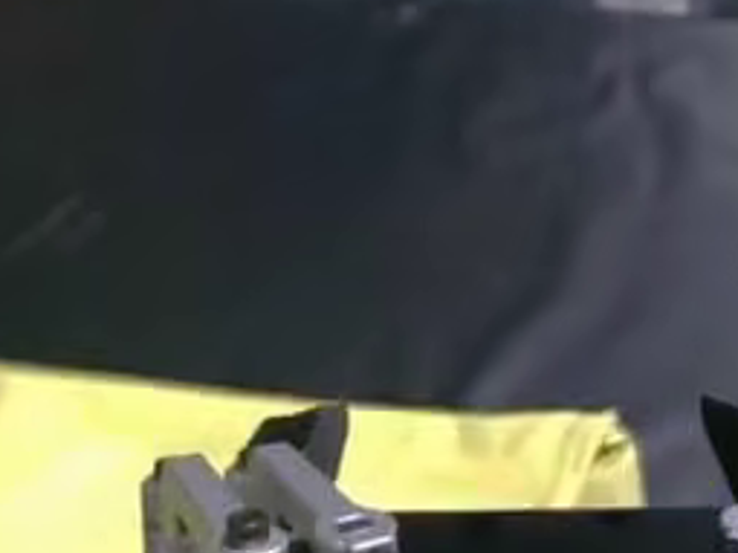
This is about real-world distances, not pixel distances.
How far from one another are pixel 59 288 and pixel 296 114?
143mm

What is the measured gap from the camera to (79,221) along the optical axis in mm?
431

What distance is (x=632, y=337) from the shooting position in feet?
1.12

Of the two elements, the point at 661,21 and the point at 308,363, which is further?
the point at 661,21

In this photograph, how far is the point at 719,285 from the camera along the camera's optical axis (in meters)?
0.35

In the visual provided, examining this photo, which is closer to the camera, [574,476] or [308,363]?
[574,476]

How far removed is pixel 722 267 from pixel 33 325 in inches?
10.57

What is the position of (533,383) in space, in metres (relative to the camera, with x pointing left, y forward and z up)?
(-0.059, 0.333, -0.037)

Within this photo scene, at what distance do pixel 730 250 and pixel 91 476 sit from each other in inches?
9.76

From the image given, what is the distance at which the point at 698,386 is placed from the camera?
1.059 ft

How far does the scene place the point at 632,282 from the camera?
36.2 cm

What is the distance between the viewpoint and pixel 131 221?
42.7 cm

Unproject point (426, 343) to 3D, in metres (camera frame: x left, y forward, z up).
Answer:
(-0.022, 0.354, -0.024)

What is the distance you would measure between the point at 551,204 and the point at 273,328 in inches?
5.05

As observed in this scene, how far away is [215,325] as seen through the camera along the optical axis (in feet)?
1.23

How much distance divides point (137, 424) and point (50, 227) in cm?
13.1

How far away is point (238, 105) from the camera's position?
48.5 cm

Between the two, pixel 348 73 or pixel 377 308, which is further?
pixel 348 73

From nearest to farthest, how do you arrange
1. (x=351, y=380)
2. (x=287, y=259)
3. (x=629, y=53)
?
(x=351, y=380)
(x=287, y=259)
(x=629, y=53)

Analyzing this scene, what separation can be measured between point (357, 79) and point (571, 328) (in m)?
0.20

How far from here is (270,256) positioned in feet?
1.31

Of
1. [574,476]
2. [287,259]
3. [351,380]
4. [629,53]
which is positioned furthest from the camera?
[629,53]

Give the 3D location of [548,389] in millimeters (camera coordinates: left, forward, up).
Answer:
(-63, 330, -39)
